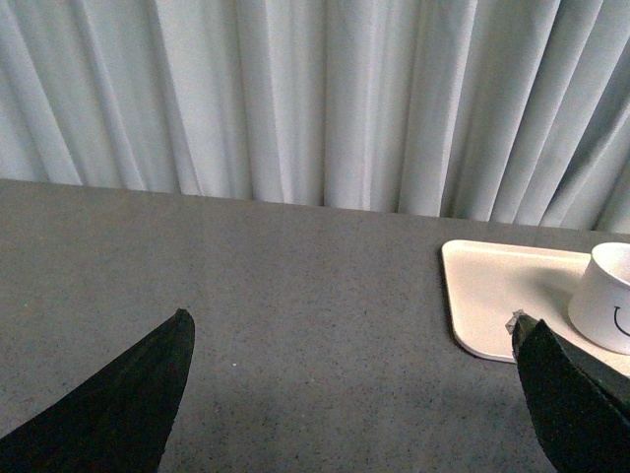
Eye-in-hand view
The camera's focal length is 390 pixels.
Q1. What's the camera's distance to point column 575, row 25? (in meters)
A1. 0.475 m.

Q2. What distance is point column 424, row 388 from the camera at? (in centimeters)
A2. 37.2 cm.

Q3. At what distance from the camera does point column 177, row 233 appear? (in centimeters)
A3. 62.2 cm.

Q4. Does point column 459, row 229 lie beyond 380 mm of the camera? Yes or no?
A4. Yes.

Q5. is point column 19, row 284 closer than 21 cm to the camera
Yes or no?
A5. No.

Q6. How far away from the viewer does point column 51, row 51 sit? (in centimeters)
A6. 61.7 cm.

